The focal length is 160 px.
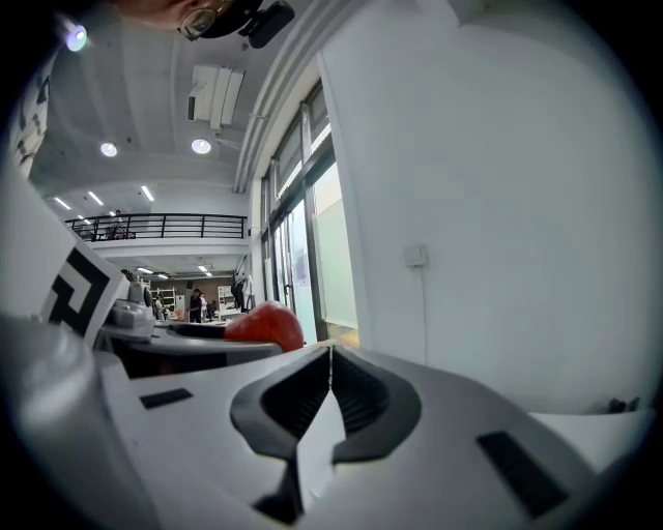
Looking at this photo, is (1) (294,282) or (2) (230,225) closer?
(1) (294,282)

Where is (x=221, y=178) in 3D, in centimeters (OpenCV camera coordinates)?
(-352.8, -277.0, 396.2)

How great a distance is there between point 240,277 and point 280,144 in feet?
11.15

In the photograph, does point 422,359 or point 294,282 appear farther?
point 294,282

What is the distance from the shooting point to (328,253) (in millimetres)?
1649

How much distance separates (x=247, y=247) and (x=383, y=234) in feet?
15.25

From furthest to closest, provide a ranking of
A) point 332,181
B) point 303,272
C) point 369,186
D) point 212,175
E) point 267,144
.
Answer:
point 212,175
point 267,144
point 303,272
point 332,181
point 369,186

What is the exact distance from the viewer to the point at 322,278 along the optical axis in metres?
1.75

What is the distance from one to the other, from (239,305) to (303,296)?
2.09m

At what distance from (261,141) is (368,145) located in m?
3.76

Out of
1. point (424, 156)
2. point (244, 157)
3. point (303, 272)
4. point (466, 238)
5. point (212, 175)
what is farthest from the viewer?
point (212, 175)

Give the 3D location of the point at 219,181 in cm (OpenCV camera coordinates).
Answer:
(-356.0, -264.6, 392.8)

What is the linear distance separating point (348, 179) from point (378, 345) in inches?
37.37

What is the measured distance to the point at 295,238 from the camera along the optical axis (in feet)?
7.38

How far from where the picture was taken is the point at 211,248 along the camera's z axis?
12.462ft

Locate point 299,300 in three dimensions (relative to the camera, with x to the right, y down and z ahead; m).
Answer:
(-0.465, 0.502, 2.175)

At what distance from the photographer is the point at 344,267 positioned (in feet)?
4.74

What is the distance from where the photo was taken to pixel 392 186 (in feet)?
2.16

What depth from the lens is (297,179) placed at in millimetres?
1957

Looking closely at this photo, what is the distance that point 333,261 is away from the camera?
1.59 meters

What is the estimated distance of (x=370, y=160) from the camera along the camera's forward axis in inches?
29.49

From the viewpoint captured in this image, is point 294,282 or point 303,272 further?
point 294,282

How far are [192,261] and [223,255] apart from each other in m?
1.27
